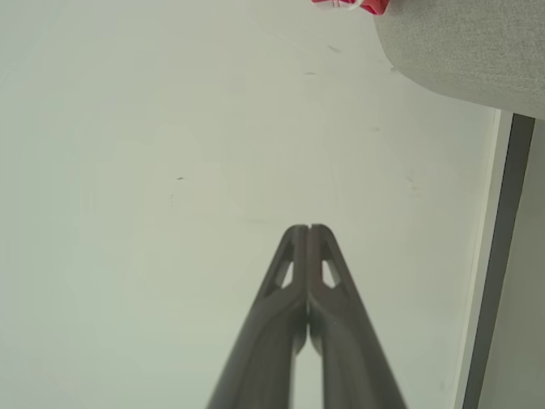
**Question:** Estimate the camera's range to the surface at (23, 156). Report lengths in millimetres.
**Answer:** about 627 mm

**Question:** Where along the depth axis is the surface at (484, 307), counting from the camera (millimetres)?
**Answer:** about 735 mm

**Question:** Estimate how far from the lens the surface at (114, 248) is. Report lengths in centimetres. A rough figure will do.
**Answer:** about 69 cm

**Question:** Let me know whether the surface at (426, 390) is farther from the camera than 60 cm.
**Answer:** yes

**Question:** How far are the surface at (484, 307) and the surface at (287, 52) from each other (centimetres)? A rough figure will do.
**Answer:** about 61 cm

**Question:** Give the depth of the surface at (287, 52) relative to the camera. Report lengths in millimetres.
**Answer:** about 575 mm

